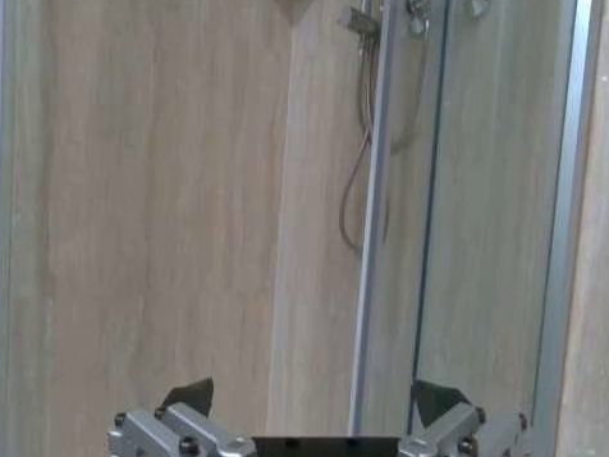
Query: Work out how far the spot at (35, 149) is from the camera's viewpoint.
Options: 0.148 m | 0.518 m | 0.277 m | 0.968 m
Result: 0.968 m
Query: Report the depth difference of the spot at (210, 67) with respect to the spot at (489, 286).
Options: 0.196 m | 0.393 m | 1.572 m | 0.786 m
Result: 0.393 m
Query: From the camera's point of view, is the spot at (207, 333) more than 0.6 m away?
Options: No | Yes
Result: Yes
